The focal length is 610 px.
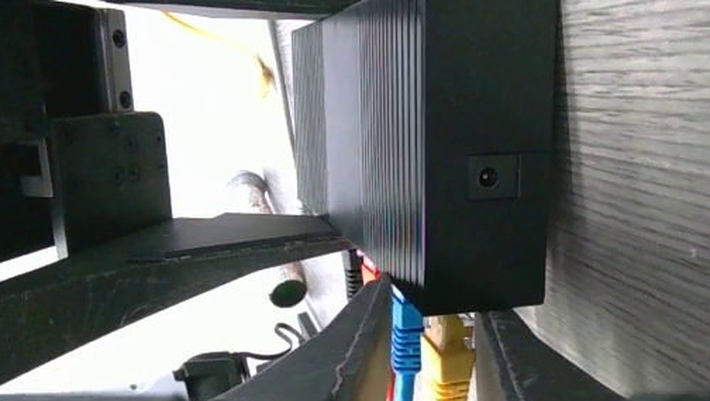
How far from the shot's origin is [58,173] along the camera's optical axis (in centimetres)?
18.7

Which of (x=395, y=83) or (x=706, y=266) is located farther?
(x=395, y=83)

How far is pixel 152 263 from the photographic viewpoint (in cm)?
17.7

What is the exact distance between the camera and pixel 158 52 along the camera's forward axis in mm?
792

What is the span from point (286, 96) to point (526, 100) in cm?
35.6

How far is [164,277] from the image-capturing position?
17.8cm

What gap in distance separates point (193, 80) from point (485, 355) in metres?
0.749

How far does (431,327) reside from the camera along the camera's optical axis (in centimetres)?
14.8

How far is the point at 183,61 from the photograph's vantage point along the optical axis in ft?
2.623

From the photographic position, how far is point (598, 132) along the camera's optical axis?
0.112m

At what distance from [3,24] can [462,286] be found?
0.135 meters

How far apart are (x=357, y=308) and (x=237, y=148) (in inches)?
29.08

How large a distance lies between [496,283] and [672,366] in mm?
38

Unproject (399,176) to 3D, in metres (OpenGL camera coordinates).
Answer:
(0.010, 0.005, -0.131)

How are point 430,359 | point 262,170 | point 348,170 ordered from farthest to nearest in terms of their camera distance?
point 262,170, point 348,170, point 430,359

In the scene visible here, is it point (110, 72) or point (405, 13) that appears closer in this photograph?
point (405, 13)

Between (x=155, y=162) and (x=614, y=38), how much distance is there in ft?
0.545

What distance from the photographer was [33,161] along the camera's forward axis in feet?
0.631

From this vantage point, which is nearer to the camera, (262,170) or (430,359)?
(430,359)

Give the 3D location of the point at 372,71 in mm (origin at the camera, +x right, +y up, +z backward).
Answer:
(5, 30, -143)

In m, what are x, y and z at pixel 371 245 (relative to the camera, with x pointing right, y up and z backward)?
(0.005, -0.012, -0.157)

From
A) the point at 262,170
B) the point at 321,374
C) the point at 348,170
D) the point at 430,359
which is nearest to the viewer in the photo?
the point at 321,374

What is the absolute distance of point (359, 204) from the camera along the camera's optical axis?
164mm
